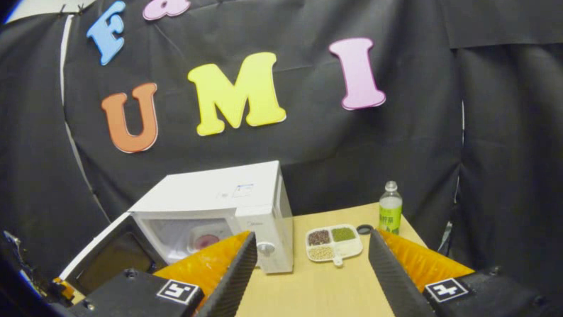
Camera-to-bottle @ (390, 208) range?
20.5 in
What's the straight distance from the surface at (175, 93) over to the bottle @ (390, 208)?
33.9 in
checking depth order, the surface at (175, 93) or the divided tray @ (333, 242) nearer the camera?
the divided tray @ (333, 242)
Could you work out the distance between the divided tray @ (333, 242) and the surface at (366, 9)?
37.1 in
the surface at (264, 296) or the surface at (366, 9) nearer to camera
the surface at (264, 296)
